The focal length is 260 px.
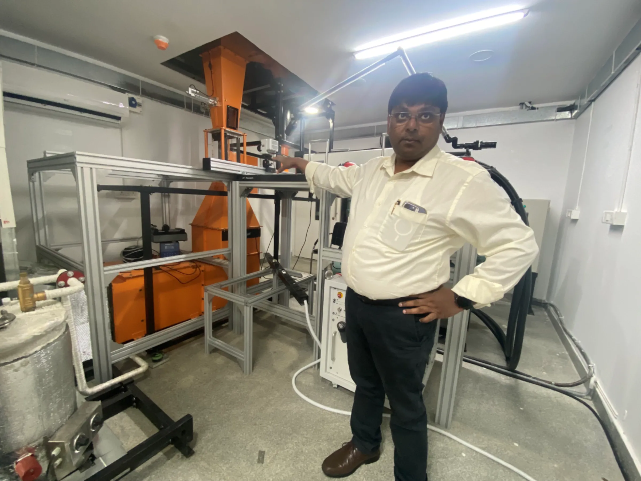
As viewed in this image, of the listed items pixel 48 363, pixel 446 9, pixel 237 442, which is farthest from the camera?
pixel 446 9

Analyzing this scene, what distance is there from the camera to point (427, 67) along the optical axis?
8.43 ft

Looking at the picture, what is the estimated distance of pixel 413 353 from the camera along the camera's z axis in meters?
0.94

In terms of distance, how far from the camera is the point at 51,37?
2.17 metres

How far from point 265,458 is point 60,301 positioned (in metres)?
1.18

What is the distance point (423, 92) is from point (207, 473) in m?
1.83

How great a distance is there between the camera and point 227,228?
7.76 feet

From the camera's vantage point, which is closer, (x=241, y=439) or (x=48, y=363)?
(x=48, y=363)

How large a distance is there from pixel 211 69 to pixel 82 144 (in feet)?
4.84

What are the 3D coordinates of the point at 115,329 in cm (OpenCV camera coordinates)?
(-146, 63, 184)

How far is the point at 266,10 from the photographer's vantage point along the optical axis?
5.93ft

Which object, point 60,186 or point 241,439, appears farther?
point 60,186

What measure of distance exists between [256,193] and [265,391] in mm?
1779

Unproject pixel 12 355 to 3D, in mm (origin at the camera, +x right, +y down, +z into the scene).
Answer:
(-991, 370, 828)

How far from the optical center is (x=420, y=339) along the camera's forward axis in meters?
0.96

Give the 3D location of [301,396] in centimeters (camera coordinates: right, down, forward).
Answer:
(-12, 102, 168)

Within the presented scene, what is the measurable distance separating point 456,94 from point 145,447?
4184mm

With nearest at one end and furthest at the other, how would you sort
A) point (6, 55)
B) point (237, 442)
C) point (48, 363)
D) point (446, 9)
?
point (48, 363) < point (237, 442) < point (446, 9) < point (6, 55)

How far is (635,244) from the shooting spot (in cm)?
152

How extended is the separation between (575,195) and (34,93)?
5.26 meters

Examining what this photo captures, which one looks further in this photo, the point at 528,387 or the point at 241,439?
the point at 528,387

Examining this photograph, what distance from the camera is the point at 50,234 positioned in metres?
2.45

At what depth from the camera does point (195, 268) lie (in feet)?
7.41
